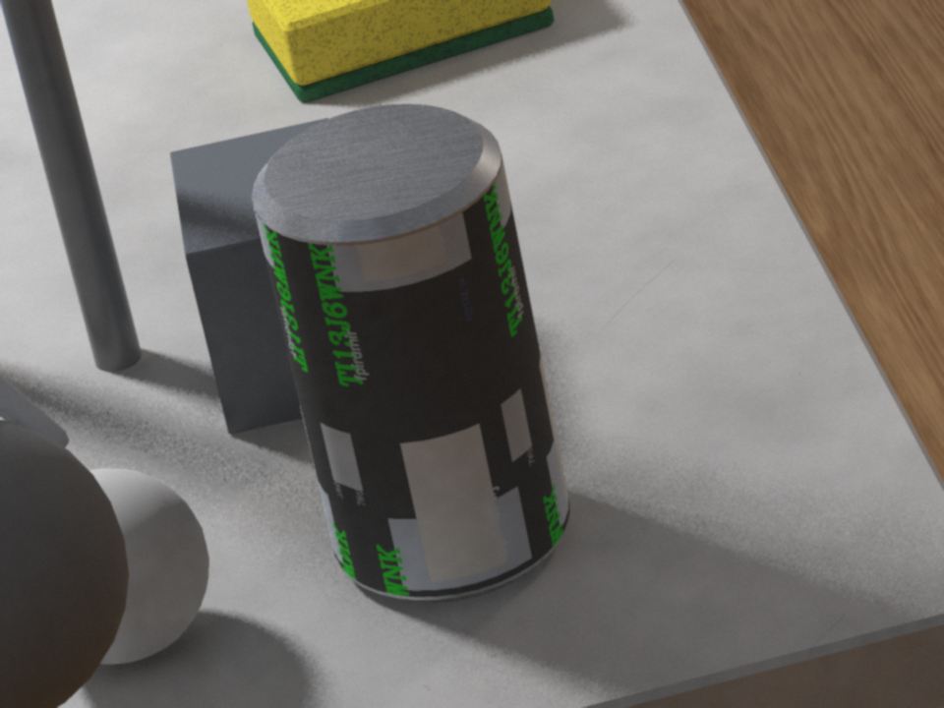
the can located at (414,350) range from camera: 3.5 ft
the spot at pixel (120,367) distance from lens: 4.1 ft
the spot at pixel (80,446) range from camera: 4.0 ft
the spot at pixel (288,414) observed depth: 4.0 ft
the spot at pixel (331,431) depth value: 3.6 ft
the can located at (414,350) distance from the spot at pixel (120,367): 0.6 ft
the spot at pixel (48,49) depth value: 3.9 ft
